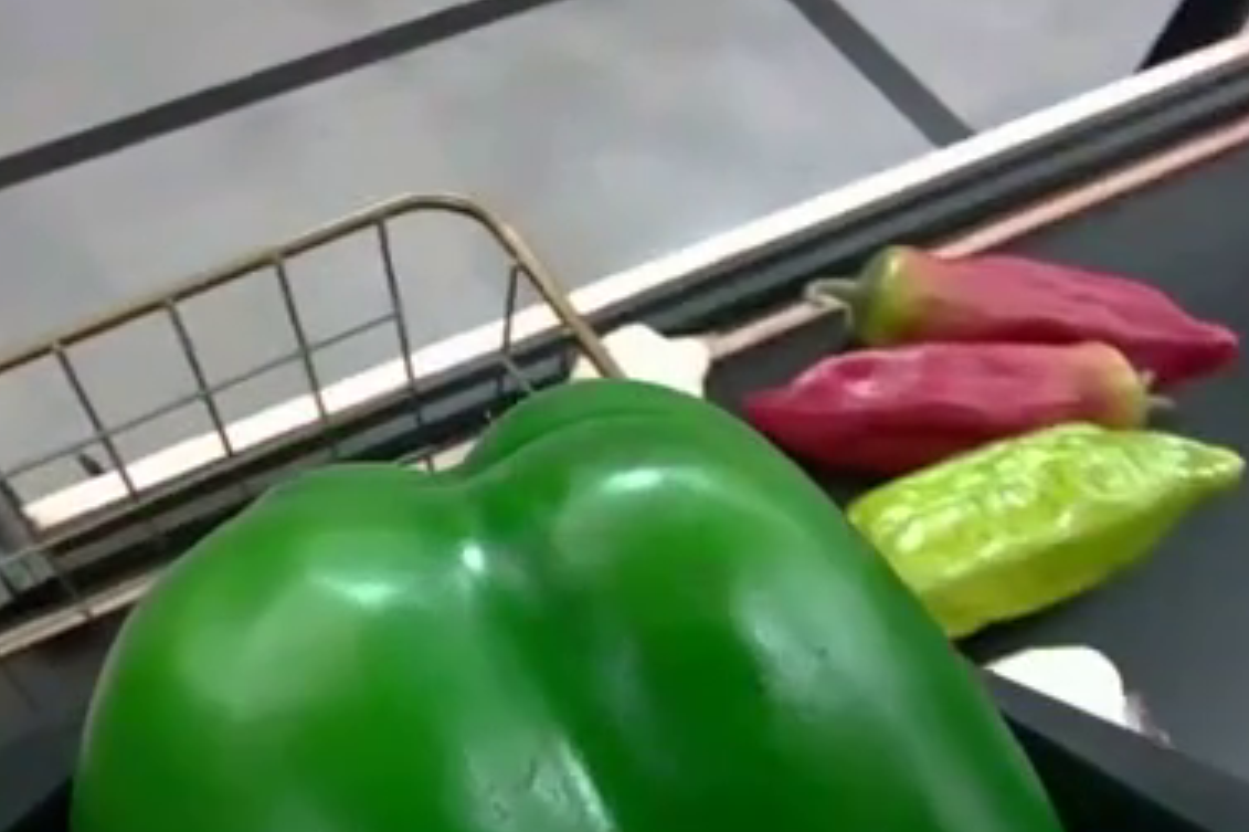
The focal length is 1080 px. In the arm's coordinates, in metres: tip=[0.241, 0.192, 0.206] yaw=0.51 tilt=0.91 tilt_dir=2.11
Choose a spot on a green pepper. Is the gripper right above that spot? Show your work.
Green pepper: at (581, 770)
Where the gripper would land: (570, 721)
Gap right in the image ≈ -0.002 m
Gap up in the image ≈ -0.020 m
Image right, in the arm's axes = (cos(yaw), sin(yaw)) = (cos(0.51), sin(0.51)) = (0.873, 0.488)
Image up, in the arm's axes = (-sin(yaw), cos(yaw)) = (-0.488, 0.873)
Move = gap right × image right + gap up × image up = -0.002 × (0.873, 0.488) + (-0.020) × (-0.488, 0.873) = (0.008, -0.018) m
Goal = tip + move = (0.241, 0.192) + (0.008, -0.018) = (0.249, 0.174) m
Distance to move = √(0.008² + (-0.018)²) = 0.01970 m
Lined up (within 0.02 m)? 0.01970 < 0.02, so yes
